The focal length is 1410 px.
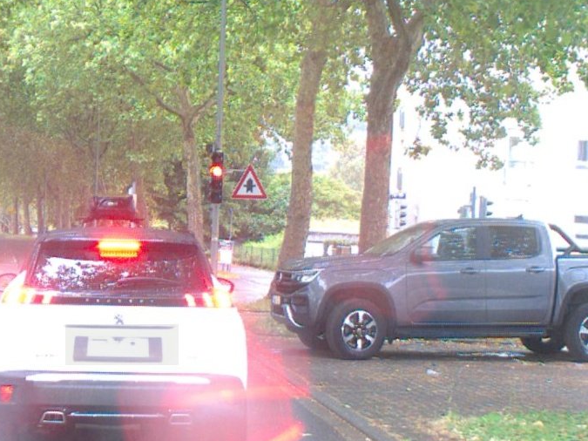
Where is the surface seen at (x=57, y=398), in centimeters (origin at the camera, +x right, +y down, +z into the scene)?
(-148, 107, 874)

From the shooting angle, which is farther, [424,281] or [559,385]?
[424,281]

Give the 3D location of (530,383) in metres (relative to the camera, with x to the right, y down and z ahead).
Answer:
(2.60, 1.71, 15.86)

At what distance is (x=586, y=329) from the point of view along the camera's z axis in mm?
19018

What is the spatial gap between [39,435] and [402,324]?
10.3m

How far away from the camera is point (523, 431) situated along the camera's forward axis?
10.9m

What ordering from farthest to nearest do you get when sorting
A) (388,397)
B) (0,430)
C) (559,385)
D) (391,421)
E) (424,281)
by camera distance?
(424,281) > (559,385) > (388,397) > (391,421) > (0,430)

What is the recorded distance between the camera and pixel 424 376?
16.2 meters

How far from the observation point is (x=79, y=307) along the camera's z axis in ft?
28.8

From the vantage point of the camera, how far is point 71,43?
55154 millimetres

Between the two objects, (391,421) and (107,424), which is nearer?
(107,424)

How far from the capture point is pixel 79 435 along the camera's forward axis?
878 cm

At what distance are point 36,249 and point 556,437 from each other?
13.5 feet

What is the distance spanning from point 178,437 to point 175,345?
0.56m

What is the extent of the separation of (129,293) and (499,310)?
34.8 feet

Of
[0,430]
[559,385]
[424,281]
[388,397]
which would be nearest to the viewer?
[0,430]

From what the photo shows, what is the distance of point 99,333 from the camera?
28.9 feet

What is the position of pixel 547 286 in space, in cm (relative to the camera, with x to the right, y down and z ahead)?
(331, 83, 1894)

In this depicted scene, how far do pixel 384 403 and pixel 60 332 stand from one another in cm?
512

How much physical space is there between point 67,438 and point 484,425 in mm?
3796

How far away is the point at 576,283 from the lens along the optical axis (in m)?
19.0

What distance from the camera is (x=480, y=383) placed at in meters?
15.6

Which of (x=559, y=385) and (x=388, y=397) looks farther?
(x=559, y=385)
